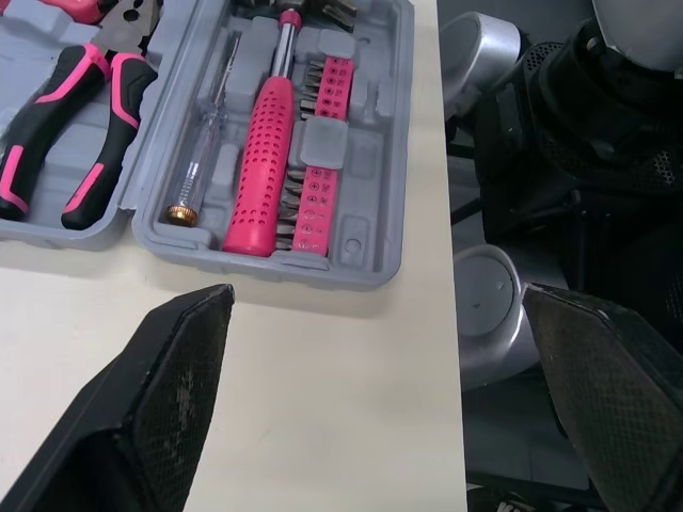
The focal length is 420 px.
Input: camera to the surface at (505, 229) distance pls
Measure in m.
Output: 0.314 metres
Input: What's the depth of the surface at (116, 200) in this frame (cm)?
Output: 18.4 centimetres
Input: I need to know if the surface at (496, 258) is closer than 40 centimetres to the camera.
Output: Yes
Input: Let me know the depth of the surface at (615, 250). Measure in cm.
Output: 30.2 centimetres
